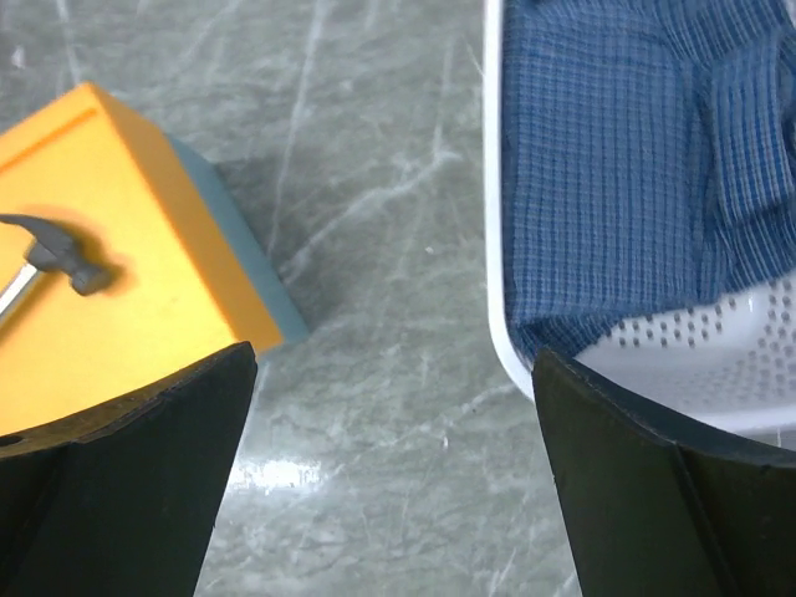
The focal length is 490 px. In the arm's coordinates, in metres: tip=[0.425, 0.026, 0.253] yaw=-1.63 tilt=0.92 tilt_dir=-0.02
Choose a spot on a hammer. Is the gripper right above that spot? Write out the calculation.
Hammer: pixel (56, 251)
Where the gripper would land: (418, 333)
Offset right in the picture ≈ -0.172 m
Offset up in the picture ≈ 0.044 m
Picture right, in the arm's axes = (cos(yaw), sin(yaw)) = (cos(-1.63), sin(-1.63)) = (-0.059, -0.998)
Picture up, in the arm's axes = (-sin(yaw), cos(yaw)) = (0.998, -0.059)
Move = offset right * picture right + offset up * picture up = -0.172 * (-0.059, -0.998) + 0.044 * (0.998, -0.059) = (0.054, 0.169) m
Goal = tip + move = (0.425, 0.026) + (0.054, 0.169) = (0.479, 0.195) m
Length of the move = sqrt(0.054^2 + 0.169^2) = 0.177 m
Lined up (within 0.02 m)? 0.177 >= 0.02, so no
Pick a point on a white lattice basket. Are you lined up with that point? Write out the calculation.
White lattice basket: pixel (717, 363)
Where the gripper would land: (418, 333)
Offset right in the picture ≈ 0.227 m
Offset up in the picture ≈ -0.023 m
Picture right, in the arm's axes = (cos(yaw), sin(yaw)) = (cos(-1.63), sin(-1.63)) = (-0.059, -0.998)
Picture up, in the arm's axes = (-sin(yaw), cos(yaw)) = (0.998, -0.059)
Move = offset right * picture right + offset up * picture up = 0.227 * (-0.059, -0.998) + (-0.023) * (0.998, -0.059) = (-0.036, -0.225) m
Goal = tip + move = (0.425, 0.026) + (-0.036, -0.225) = (0.389, -0.199) m
Length of the move = sqrt((-0.036)^2 + (-0.225)^2) = 0.228 m
Lined up (within 0.02 m)? 0.228 >= 0.02, so no
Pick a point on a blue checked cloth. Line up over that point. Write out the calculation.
Blue checked cloth: pixel (651, 108)
Where the gripper would land: (418, 333)
Offset right in the picture ≈ 0.166 m
Offset up in the picture ≈ 0.160 m
Picture right, in the arm's axes = (cos(yaw), sin(yaw)) = (cos(-1.63), sin(-1.63)) = (-0.059, -0.998)
Picture up, in the arm's axes = (-sin(yaw), cos(yaw)) = (0.998, -0.059)
Move = offset right * picture right + offset up * picture up = 0.166 * (-0.059, -0.998) + 0.160 * (0.998, -0.059) = (0.150, -0.175) m
Goal = tip + move = (0.425, 0.026) + (0.150, -0.175) = (0.575, -0.149) m
Length of the move = sqrt(0.150^2 + (-0.175)^2) = 0.230 m
Lined up to begin with (within 0.02 m)? 0.230 >= 0.02, so no
